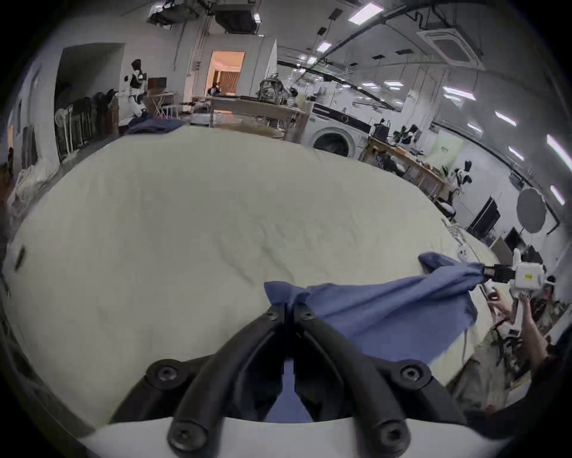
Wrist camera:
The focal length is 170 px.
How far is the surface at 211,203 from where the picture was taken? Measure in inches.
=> roughly 12.8 in
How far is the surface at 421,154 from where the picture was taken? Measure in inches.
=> roughly 128.0 in
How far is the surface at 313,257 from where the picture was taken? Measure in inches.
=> roughly 11.8 in
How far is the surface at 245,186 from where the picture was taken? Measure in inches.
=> roughly 16.0 in
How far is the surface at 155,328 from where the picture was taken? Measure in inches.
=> roughly 5.6 in
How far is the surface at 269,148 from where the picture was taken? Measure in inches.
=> roughly 27.1 in
